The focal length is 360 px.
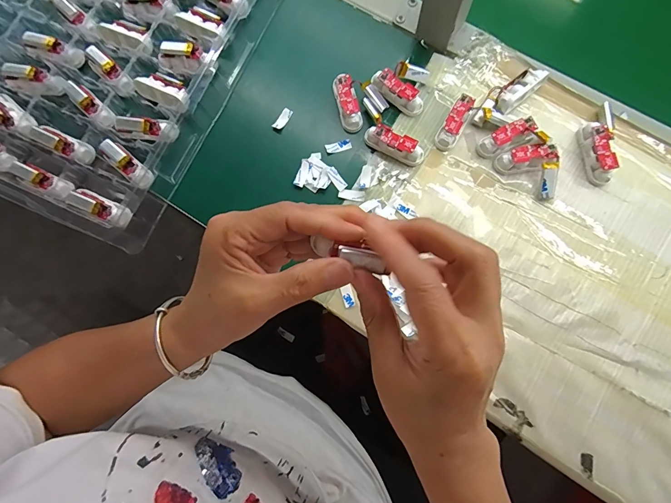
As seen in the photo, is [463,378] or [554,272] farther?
[554,272]

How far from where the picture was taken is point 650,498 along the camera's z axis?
0.30m

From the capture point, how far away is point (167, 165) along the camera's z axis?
373 mm

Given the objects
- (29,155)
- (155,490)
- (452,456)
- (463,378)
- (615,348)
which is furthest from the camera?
(29,155)

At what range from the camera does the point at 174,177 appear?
369mm

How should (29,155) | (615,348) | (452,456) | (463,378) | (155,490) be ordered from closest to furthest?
(463,378) → (452,456) → (155,490) → (615,348) → (29,155)

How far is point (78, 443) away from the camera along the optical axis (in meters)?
0.25

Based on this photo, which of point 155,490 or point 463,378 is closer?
point 463,378

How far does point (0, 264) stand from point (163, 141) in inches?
48.74

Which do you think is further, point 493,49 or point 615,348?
point 493,49

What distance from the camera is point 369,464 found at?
428 mm

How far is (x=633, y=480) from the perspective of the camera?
11.92 inches

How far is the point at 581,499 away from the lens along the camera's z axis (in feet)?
2.72

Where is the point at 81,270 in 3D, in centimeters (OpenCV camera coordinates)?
(-90.2, 6.7, 127.6)

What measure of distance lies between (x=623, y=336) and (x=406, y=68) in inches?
12.91

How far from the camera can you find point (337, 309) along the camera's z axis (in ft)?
1.13

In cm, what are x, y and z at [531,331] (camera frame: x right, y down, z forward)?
(18.1, 7.4, 33.2)

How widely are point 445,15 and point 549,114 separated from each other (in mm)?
146

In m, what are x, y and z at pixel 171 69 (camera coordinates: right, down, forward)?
(-0.178, -0.198, 0.390)

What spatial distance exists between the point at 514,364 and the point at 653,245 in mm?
179

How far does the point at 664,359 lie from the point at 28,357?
544mm

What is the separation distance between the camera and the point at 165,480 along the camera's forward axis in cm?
24.9

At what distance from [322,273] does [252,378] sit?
0.28m
